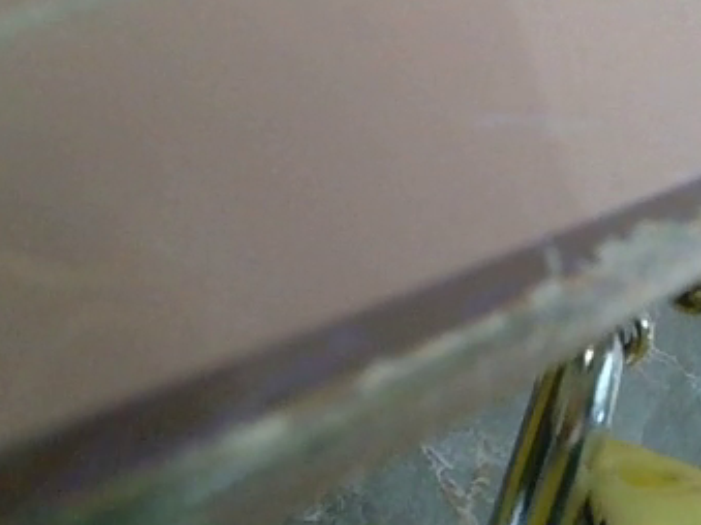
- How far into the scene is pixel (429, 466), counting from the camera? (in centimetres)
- Approx. 13 centimetres
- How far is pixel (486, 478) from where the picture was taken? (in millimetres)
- Approx. 134 millimetres
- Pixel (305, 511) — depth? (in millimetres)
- Approx. 114 millimetres
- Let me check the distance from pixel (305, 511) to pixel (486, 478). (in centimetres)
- Approx. 3 centimetres
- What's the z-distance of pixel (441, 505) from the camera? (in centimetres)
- Approx. 13 centimetres
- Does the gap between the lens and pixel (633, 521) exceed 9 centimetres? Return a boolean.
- False
